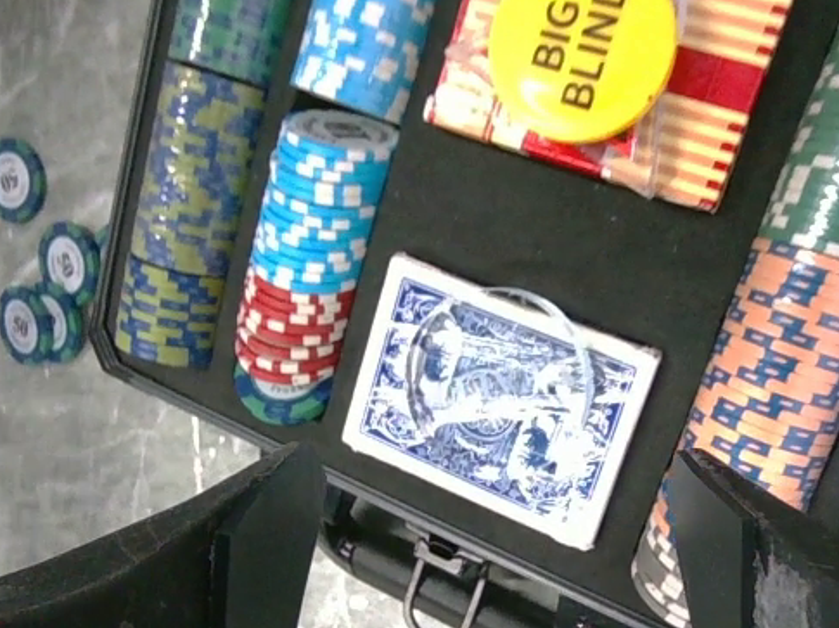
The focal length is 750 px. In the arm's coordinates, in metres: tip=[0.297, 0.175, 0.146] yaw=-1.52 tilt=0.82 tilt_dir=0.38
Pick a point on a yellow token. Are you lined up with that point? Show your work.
Yellow token: at (583, 26)
Going straight down, the gripper lands at: (590, 406)
Error right in the picture ≈ 0.001 m
Error up in the picture ≈ 0.101 m
Picture right, in the arm's axes = (cos(yaw), sin(yaw)) = (cos(-1.52), sin(-1.52)) = (0.051, -0.999)
Picture up, in the arm's axes = (-sin(yaw), cos(yaw)) = (0.999, 0.051)
Move = error right × picture right + error up × picture up = 0.001 × (0.051, -0.999) + 0.101 × (0.999, 0.051) = (0.101, 0.004) m
Goal = tip + move = (0.297, 0.175) + (0.101, 0.004) = (0.398, 0.179) m
Length of the move = √(0.101² + 0.004²) = 0.101 m
Lined up (within 0.02 m)? 0.101 ≥ 0.02, so no
